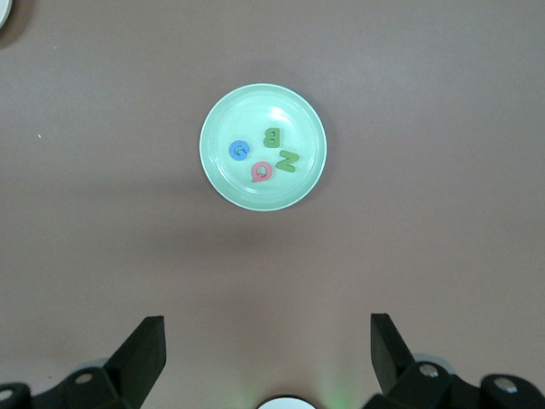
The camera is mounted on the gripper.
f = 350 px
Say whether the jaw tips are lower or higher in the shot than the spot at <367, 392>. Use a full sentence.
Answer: In the shot, the jaw tips appear higher than the spot at <367, 392>.
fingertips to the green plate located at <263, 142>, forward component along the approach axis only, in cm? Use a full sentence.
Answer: The approach-axis offset between the TCP and the green plate located at <263, 142> is 41.3 centimetres.
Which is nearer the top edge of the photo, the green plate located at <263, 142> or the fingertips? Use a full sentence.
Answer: The green plate located at <263, 142> is closer to the top edge than the fingertips.
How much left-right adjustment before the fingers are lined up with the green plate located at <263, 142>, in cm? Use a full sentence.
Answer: The lateral move that lines the hand up with the green plate located at <263, 142> is 2.9 centimetres left.
